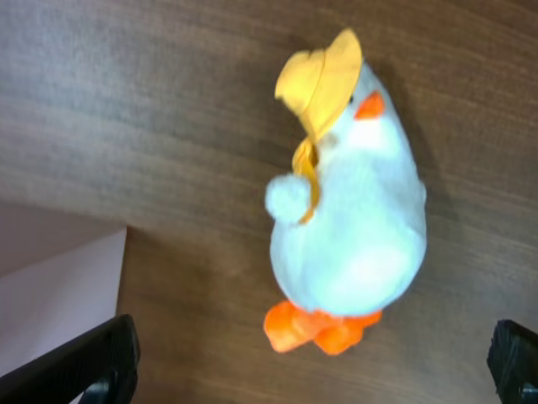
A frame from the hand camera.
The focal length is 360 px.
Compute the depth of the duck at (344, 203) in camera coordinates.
15.7 cm

